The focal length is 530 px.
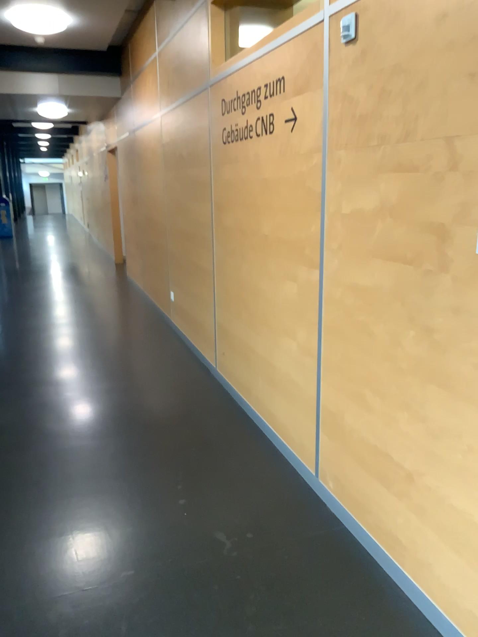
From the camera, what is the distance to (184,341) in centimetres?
499

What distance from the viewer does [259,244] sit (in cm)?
297

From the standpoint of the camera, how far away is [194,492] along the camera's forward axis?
8.34 ft

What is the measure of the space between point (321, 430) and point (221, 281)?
5.07 ft

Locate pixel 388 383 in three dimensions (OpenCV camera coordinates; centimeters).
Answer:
(54, 26, 190)

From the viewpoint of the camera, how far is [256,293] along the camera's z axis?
308 cm

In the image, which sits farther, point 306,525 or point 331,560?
point 306,525

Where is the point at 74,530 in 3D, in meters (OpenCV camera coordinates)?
(-0.70, 0.93, 2.28)

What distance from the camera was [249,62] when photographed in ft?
9.14

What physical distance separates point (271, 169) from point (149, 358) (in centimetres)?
229

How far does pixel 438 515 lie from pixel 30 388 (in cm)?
309

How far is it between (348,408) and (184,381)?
80.2 inches

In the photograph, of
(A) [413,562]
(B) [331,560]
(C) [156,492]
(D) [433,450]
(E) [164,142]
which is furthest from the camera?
(E) [164,142]

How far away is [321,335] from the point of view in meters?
2.36

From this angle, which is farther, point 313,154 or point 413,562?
point 313,154

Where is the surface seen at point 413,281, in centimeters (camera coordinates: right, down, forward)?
(56, -10, 171)

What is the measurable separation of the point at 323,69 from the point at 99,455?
2.21 metres

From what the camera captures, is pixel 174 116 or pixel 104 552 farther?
pixel 174 116

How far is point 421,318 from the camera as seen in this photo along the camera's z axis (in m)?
1.69

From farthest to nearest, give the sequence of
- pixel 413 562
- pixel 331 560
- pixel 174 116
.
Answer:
pixel 174 116 > pixel 331 560 > pixel 413 562

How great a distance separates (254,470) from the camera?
8.97ft

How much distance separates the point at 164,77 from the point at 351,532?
13.5ft

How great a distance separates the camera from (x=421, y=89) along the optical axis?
1.59 m
